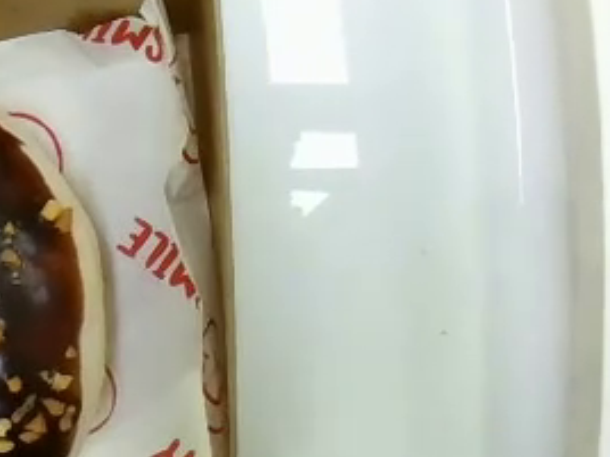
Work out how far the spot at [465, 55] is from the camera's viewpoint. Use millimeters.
140 millimeters
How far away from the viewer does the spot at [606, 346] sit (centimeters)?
13.5 centimeters
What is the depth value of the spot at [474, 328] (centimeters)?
14.8 centimeters
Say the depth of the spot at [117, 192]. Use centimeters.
13.7 centimeters
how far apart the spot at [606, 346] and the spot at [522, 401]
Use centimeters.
2.3 centimeters
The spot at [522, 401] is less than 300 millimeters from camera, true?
Yes
